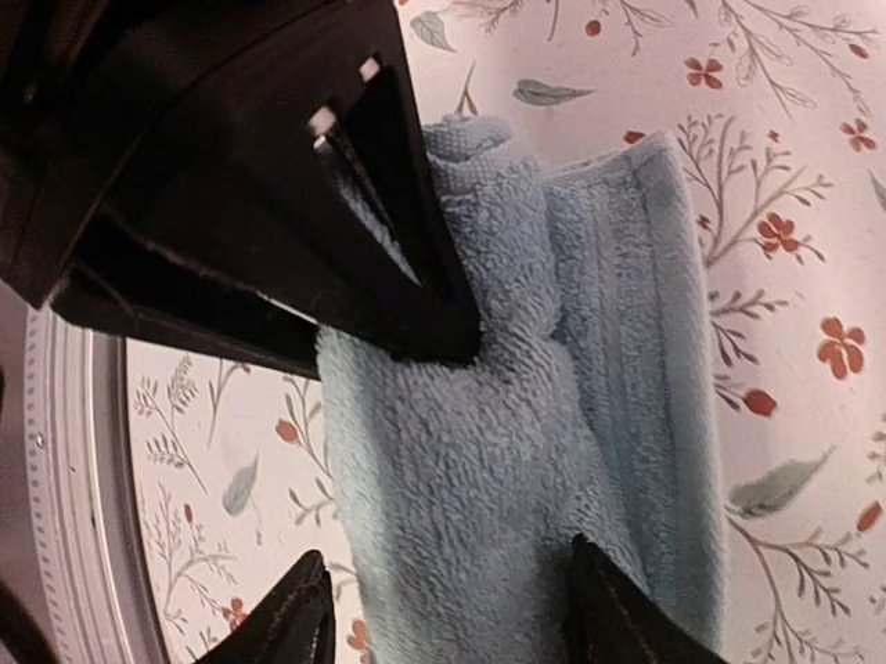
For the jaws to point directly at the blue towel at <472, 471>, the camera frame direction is up.
